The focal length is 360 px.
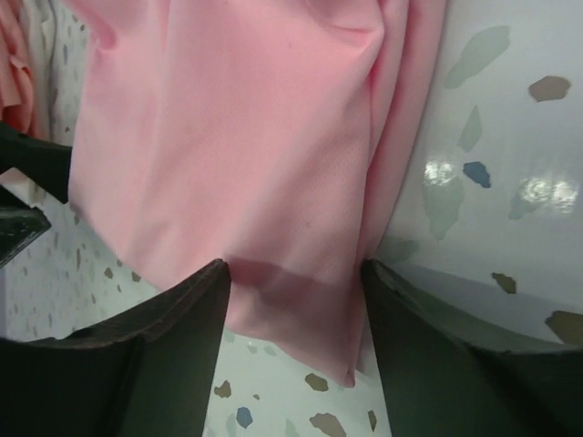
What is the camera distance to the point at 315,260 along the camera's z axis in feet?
0.456

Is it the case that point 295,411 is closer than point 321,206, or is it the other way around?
point 321,206

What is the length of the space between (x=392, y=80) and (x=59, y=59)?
1.360 feet

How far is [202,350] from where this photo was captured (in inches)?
4.38

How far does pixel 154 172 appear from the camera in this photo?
0.175m

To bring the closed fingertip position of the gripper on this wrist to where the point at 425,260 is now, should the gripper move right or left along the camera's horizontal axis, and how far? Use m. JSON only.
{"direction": "right", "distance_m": 0.050}

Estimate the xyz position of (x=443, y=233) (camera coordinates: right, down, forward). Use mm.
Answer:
(53, 3, 132)

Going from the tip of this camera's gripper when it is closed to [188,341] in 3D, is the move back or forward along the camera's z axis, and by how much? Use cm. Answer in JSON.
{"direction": "back", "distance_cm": 5.2}

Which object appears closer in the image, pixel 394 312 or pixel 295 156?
pixel 394 312

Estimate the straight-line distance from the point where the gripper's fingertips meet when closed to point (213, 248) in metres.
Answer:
0.042

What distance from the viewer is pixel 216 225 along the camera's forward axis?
16.6 cm

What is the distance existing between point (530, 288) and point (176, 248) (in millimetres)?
151

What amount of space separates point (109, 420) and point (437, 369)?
64mm

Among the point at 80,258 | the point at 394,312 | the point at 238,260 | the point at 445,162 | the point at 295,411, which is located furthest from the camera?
the point at 80,258

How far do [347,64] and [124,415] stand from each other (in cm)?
11.7

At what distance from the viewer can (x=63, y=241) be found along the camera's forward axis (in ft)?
1.348

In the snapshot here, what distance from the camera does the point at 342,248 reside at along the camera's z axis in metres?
0.135

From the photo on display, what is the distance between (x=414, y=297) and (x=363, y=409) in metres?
0.086

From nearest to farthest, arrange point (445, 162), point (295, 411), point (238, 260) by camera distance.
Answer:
point (445, 162) < point (238, 260) < point (295, 411)

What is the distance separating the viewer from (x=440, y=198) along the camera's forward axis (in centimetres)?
13.2

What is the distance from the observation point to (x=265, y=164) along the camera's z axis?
0.487 feet

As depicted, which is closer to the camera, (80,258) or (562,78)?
(562,78)

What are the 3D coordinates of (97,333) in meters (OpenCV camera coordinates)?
(-0.042, 0.023, 0.073)

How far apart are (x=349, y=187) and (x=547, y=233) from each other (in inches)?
2.54

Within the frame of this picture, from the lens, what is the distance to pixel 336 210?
0.131 metres

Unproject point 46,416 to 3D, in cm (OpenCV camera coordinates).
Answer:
(-3.5, 2.7, 4.9)

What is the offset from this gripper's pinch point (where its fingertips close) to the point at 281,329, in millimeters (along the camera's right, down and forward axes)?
(-6, 28, 6)
